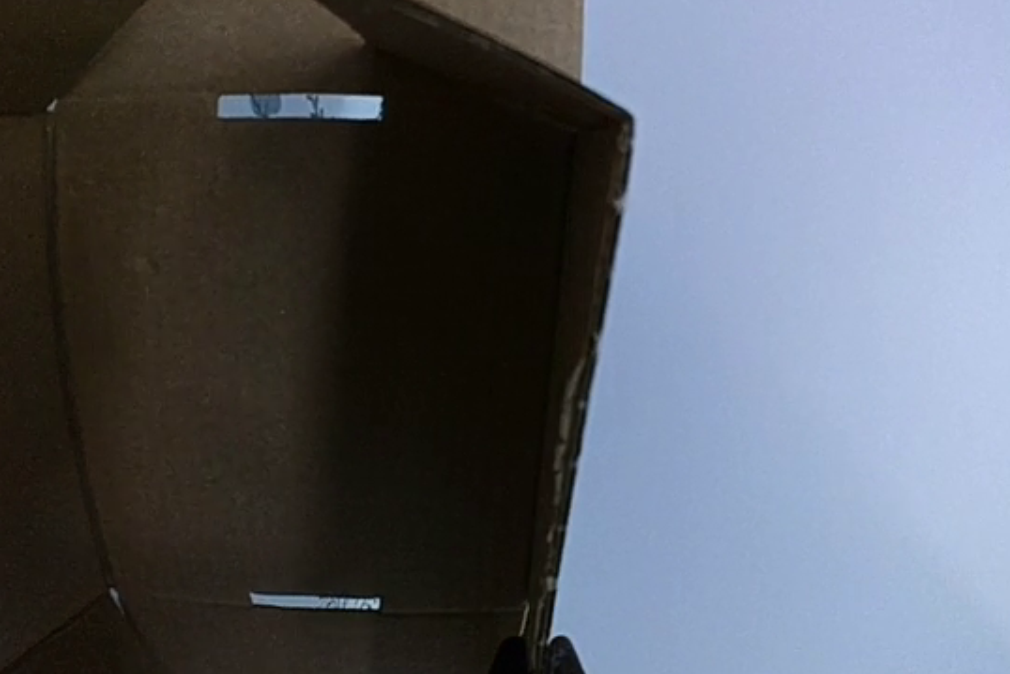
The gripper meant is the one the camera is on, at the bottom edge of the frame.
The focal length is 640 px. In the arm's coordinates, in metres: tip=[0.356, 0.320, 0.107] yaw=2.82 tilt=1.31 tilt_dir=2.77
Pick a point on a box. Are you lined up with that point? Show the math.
Box: pixel (271, 231)
Spot straight below the gripper: (67, 509)
Offset right in the image ≈ 0.035 m
Offset up in the image ≈ 0.057 m
Image right, in the arm's axes = (cos(yaw), sin(yaw)) = (cos(2.82), sin(2.82)) = (-0.949, 0.316)
Image up, in the arm's axes = (-sin(yaw), cos(yaw)) = (-0.316, -0.949)
Move = offset right * image right + offset up * image up = 0.035 * (-0.949, 0.316) + 0.057 * (-0.316, -0.949) = (-0.051, -0.043) m
New position = tip + move = (0.356, 0.320) + (-0.051, -0.043) = (0.305, 0.277) m
Distance to move = sqrt((-0.051)^2 + (-0.043)^2) = 0.067 m
Lined up (within 0.02 m)? 0.067 >= 0.02, so no
